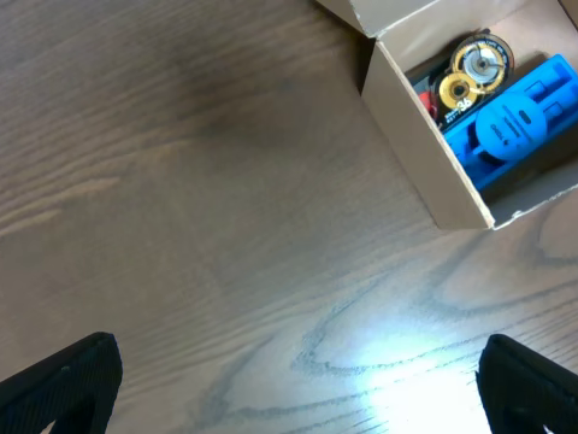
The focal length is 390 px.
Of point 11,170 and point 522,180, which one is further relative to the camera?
point 11,170

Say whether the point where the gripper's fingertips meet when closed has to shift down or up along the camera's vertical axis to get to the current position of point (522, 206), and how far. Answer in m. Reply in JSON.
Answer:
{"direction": "up", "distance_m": 0.040}

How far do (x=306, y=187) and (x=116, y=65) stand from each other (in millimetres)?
205

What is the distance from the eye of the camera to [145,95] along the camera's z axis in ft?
1.152

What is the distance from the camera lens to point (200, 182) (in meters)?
0.343

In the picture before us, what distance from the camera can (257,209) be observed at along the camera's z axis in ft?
1.107

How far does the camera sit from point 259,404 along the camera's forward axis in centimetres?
32.9

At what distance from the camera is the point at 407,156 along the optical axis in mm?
304

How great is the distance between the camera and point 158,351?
13.30 inches

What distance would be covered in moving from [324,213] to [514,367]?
0.257 meters

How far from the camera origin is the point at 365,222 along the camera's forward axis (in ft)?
1.082

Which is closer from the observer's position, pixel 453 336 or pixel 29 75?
pixel 453 336

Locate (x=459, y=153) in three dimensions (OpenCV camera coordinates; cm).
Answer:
(13.5, -5.0, 30.8)

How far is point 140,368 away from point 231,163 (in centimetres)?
19.4

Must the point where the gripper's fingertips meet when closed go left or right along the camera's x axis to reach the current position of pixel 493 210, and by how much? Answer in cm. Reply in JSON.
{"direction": "right", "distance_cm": 14.4}

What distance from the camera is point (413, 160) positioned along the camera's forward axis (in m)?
0.296

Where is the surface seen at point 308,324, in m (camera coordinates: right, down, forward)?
(0.017, 0.091, 0.329)

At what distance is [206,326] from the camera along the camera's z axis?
13.22 inches

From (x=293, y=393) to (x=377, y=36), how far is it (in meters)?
0.277

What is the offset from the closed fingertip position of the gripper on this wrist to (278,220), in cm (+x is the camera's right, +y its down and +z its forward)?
(-0.9, -3.1, 24.0)

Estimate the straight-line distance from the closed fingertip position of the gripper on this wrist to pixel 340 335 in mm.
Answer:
244

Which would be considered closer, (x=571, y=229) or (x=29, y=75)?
(x=571, y=229)

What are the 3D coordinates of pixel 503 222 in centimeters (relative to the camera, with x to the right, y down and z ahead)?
(12.3, 0.3, 22.1)

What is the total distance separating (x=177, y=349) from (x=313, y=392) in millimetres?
121

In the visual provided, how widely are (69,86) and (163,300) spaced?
21.3 cm
